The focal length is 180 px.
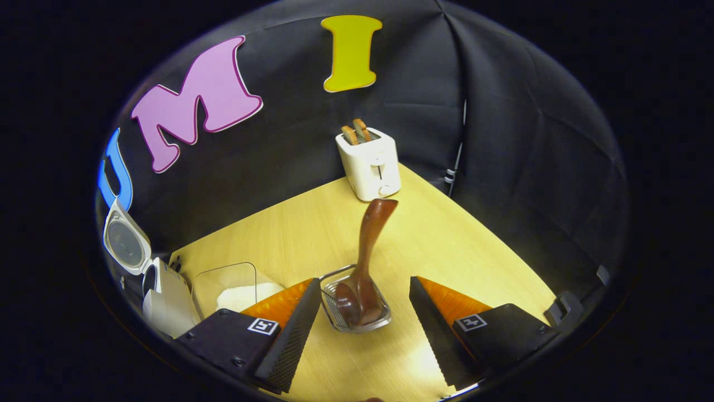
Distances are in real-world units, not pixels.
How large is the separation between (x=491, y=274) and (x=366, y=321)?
0.243 m

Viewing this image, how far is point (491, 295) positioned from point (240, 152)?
2.178ft

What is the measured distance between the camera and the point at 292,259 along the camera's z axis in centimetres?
38.4

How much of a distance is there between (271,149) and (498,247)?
61.6 cm

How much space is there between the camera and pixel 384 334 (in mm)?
214

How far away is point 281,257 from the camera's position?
0.395 metres

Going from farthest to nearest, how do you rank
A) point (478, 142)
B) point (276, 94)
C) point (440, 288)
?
point (478, 142) → point (276, 94) → point (440, 288)

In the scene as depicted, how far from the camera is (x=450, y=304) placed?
0.286ft

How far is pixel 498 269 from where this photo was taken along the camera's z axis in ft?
0.781

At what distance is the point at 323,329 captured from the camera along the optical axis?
0.237 m

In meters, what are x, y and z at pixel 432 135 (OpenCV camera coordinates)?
(0.270, -0.289, 0.557)

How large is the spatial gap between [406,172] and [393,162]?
0.154 m

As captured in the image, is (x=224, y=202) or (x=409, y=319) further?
(x=224, y=202)

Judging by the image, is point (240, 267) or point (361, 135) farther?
point (361, 135)

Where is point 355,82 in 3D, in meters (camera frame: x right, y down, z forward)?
(-0.005, -0.397, 0.395)

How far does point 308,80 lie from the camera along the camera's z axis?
0.329 meters

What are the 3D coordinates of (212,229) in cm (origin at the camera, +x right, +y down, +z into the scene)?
(-55.1, 10.1, 51.4)

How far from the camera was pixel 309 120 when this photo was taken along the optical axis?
430mm

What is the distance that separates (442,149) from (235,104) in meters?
0.680

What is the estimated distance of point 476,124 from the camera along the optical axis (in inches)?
17.11

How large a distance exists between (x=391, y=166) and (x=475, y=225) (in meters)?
0.256

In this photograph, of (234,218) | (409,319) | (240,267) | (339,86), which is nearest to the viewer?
(409,319)

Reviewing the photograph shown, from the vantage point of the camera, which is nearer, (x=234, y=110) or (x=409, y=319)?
(x=409, y=319)
